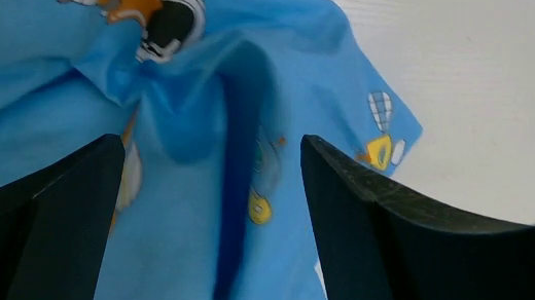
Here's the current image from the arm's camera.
Prompt: Question for the scene: gripper goes 0.022 meters ahead in its facing direction — is the cloth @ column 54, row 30 still beyond it? (Y/N)
Response: Y

Prompt: Is the cloth on the gripper's line, within 0.037 meters? (Y/N)
Response: N

